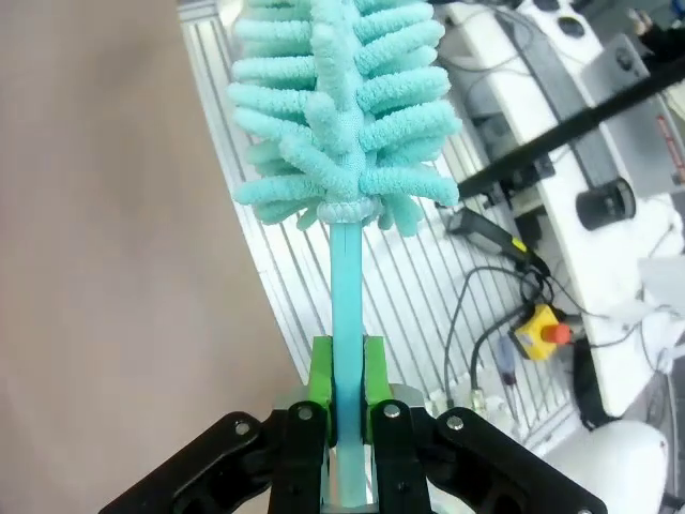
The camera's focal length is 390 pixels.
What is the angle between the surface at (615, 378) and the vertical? 88 degrees.
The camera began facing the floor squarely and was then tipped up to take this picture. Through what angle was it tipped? 18 degrees.
